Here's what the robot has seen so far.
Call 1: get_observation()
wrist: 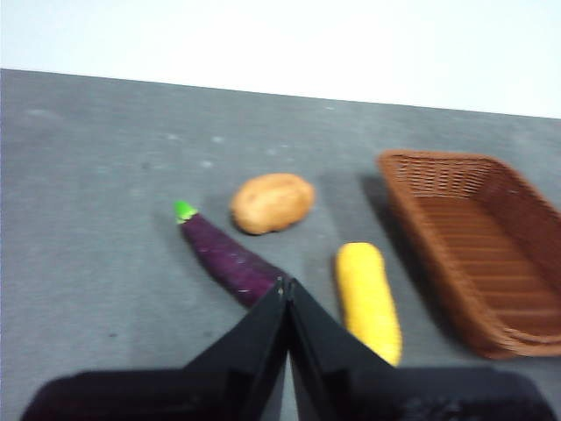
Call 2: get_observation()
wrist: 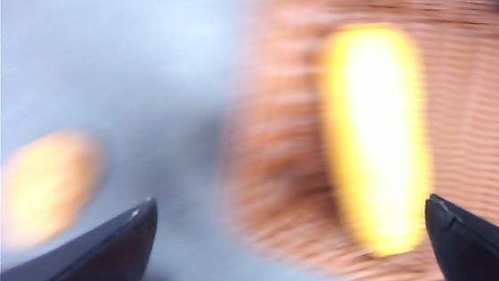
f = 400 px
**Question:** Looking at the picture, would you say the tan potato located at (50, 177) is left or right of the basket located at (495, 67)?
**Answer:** left

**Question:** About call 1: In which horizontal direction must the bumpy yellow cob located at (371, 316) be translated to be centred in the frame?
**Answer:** left

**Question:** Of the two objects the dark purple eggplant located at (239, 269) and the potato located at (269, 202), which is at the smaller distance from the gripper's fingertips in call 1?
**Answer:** the dark purple eggplant

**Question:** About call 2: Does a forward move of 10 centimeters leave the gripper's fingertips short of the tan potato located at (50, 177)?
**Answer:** yes

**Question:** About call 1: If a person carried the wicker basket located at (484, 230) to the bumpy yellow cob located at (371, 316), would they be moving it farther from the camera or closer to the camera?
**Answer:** closer

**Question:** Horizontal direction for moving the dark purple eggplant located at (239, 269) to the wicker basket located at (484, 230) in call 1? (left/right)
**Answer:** right

